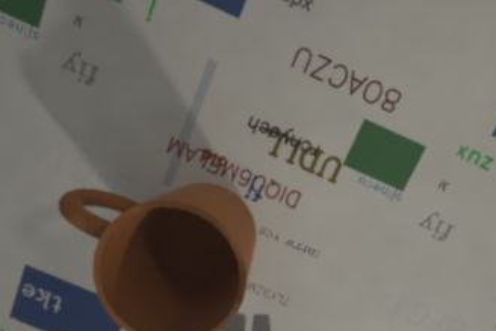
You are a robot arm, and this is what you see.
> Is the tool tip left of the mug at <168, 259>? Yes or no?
no
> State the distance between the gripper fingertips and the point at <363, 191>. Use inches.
4.8 in
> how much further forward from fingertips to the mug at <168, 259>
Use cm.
8.2 cm
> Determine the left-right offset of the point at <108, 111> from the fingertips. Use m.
left 0.096 m
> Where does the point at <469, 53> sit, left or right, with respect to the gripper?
right
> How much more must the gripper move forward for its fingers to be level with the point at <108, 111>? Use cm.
8.3 cm
